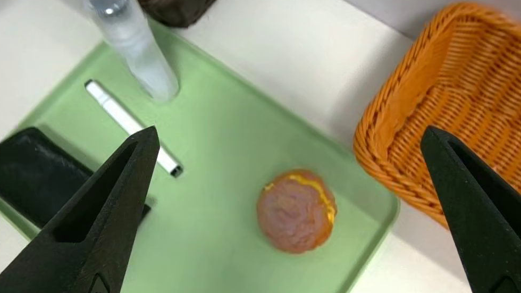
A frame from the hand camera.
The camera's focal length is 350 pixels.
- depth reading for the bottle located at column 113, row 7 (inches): 9.7
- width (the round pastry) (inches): 2.7
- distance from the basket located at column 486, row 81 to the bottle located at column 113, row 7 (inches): 13.9
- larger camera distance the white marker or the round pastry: white marker
